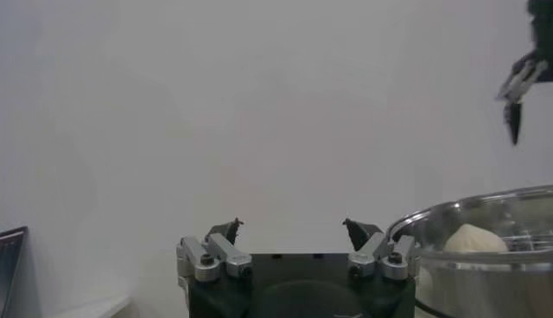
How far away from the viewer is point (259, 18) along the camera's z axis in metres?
0.699

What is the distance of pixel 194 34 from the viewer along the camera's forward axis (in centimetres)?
70.8

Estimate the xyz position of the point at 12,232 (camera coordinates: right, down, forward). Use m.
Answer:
(-0.675, 0.185, 0.717)

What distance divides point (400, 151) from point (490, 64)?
28.8cm

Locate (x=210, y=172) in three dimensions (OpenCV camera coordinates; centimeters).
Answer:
(-16.7, 3.0, 70.5)

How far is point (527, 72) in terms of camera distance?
366 millimetres

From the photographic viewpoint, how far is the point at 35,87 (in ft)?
2.370

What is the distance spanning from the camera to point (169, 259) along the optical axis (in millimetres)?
709

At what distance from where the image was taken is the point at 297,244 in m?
0.690

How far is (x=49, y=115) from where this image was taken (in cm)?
72.2

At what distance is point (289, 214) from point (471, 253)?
45.8 cm

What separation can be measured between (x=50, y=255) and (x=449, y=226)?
3.004 ft

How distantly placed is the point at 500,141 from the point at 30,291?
1.210 meters

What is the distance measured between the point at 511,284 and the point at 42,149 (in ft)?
3.107

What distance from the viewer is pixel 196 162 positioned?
70.7 centimetres

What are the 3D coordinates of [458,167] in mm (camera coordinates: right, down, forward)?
(420, 16, 656)

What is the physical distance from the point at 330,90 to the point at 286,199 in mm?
284

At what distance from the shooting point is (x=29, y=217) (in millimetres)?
723
